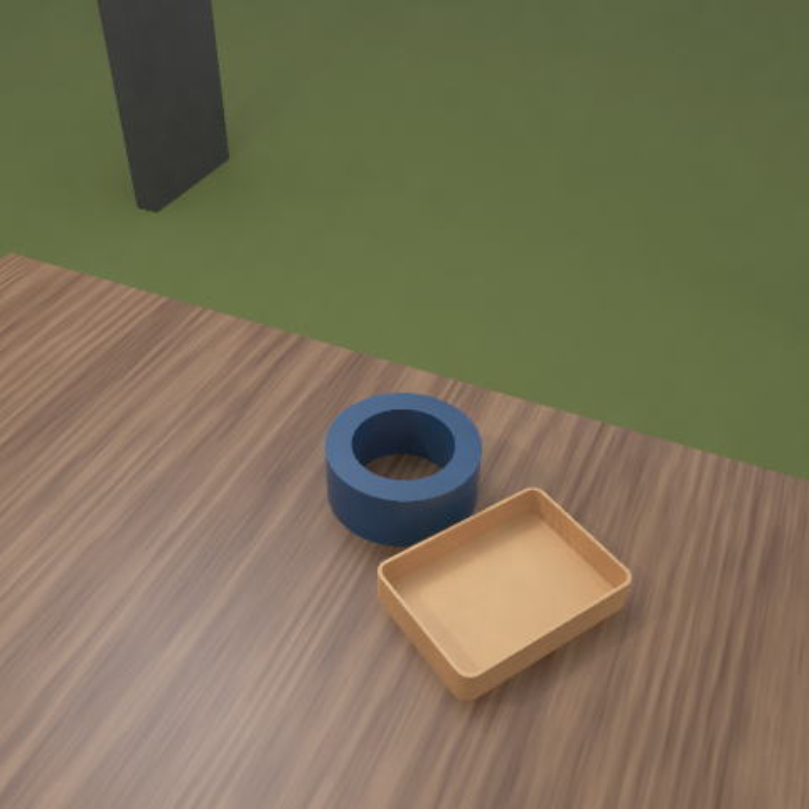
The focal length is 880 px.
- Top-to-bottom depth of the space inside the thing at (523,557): 0.024 m
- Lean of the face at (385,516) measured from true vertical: 0 deg
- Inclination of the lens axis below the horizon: 41 deg
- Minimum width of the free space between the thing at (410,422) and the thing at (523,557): 0.011 m
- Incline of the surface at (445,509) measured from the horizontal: 90 deg
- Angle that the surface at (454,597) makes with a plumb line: 90 deg
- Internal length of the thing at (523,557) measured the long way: 0.137 m
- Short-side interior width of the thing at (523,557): 0.098 m
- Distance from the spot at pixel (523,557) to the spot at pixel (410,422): 0.135 m
